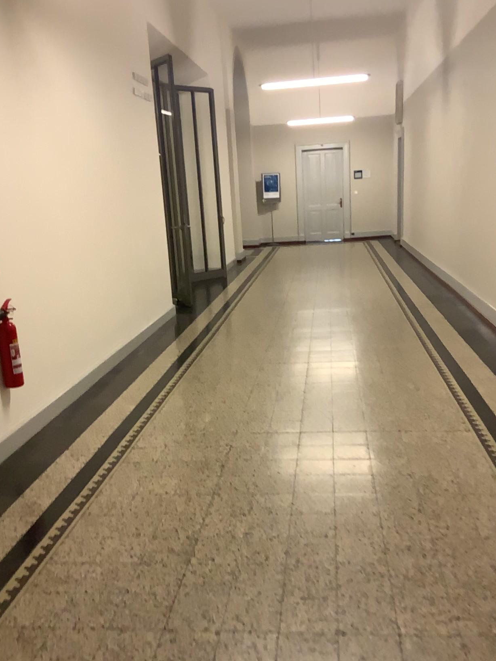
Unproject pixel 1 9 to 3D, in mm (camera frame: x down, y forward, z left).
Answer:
(-2017, 4066, 1550)

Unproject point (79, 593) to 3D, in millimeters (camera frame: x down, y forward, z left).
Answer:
(999, 2432, 638)

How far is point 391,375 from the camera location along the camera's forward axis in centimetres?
481

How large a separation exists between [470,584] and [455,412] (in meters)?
1.83

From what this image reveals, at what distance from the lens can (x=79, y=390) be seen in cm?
497

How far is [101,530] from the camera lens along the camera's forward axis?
289 cm

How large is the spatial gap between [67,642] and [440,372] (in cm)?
342

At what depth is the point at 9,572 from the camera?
8.53ft

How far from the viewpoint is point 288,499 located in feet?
10.1

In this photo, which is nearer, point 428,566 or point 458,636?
point 458,636

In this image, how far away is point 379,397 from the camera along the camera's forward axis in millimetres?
4401

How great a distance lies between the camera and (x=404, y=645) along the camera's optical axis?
6.80ft

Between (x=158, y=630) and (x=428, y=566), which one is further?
(x=428, y=566)

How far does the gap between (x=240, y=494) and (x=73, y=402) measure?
2.02 meters

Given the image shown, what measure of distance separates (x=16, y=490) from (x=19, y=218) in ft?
5.84

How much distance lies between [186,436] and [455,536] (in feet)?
5.85

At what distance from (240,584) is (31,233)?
9.42 ft

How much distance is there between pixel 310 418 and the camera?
411cm

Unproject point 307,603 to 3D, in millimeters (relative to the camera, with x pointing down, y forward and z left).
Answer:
(984, 2308, -213)

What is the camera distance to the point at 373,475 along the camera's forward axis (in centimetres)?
327
